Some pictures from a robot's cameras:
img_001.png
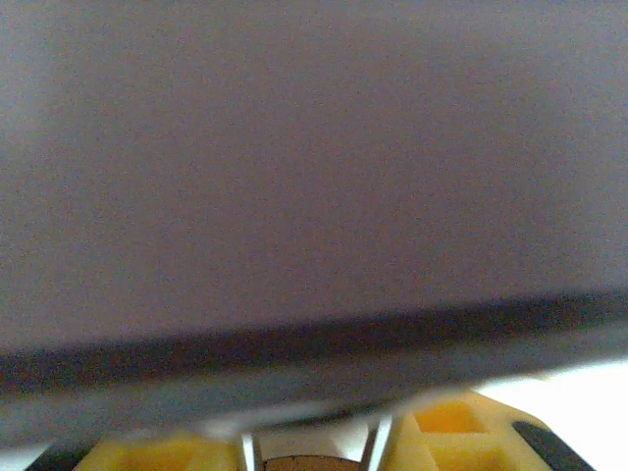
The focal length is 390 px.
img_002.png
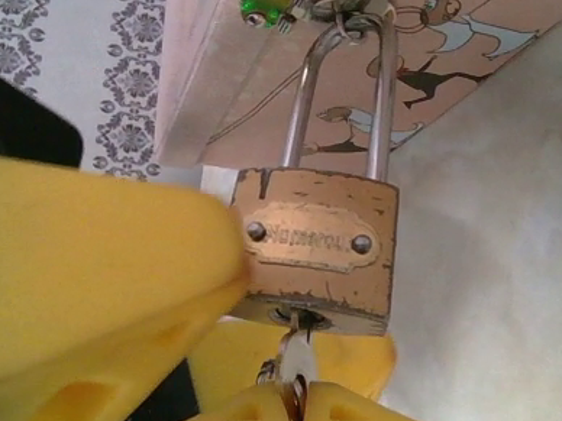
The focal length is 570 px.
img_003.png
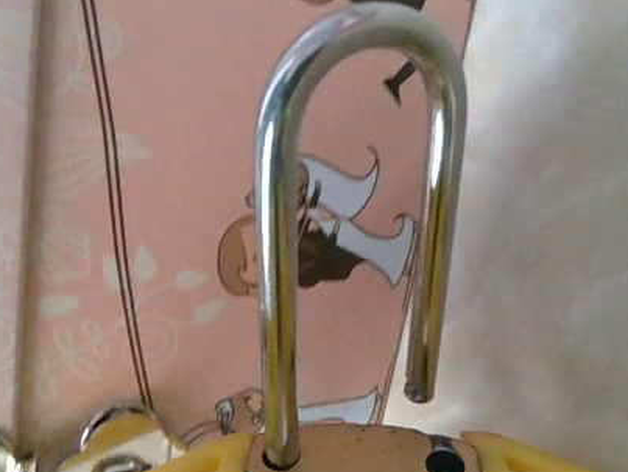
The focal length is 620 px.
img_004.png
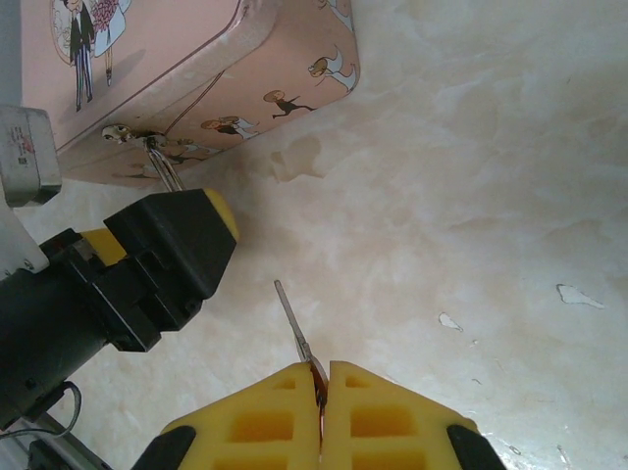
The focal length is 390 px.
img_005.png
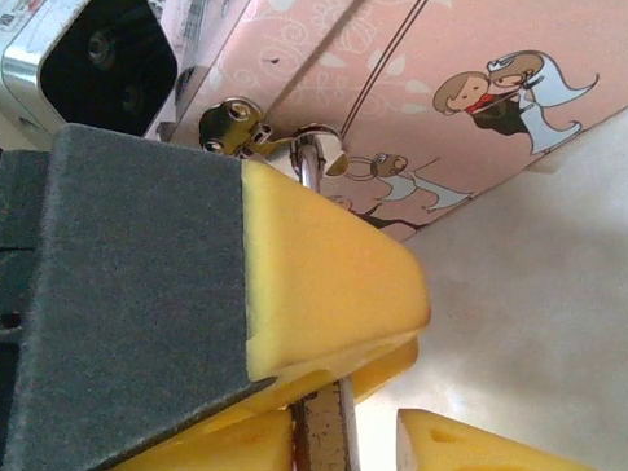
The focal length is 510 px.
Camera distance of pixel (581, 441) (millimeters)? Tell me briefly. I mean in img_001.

From the lens, pixel (581, 441) is about 112 mm away.

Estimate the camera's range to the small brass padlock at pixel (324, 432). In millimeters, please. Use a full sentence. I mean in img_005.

The z-distance from the camera to the small brass padlock at pixel (324, 432) is 90 mm.

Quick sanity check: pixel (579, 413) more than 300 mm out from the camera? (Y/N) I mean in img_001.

N

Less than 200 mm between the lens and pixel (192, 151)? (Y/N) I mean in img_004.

N

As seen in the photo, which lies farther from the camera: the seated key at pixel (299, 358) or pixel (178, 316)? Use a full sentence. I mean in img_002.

Comparing pixel (178, 316) and the seated key at pixel (299, 358), the more distant object is the seated key at pixel (299, 358).

